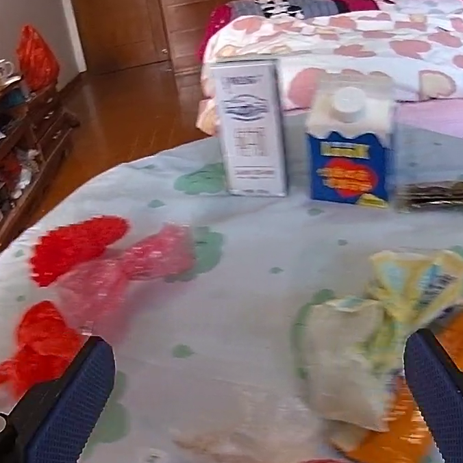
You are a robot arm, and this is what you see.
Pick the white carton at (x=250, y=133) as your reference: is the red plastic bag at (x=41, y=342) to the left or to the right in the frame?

left

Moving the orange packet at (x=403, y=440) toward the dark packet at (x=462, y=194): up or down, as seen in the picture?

up

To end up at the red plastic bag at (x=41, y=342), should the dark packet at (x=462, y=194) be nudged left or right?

left

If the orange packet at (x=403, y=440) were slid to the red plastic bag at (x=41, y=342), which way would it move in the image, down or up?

up

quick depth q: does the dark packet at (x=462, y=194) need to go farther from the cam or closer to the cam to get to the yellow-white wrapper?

closer

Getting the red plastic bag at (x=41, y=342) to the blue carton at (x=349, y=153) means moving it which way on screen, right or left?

right

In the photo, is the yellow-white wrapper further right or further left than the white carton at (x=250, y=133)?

right

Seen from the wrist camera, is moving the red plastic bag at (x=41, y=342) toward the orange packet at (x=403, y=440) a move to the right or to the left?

right

